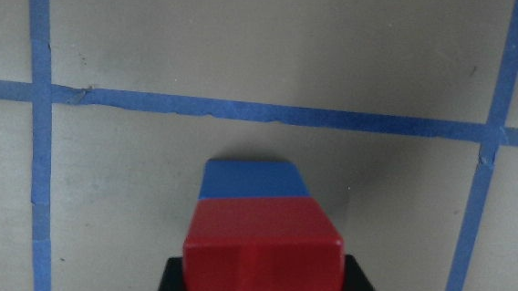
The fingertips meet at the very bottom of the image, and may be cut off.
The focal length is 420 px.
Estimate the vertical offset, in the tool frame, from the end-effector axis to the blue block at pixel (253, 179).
3.0 centimetres up.

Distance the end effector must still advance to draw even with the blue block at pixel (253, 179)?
4.3 centimetres forward.

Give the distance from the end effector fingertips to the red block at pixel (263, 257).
Roughly 3.0 centimetres.

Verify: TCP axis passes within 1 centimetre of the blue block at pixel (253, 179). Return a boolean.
False

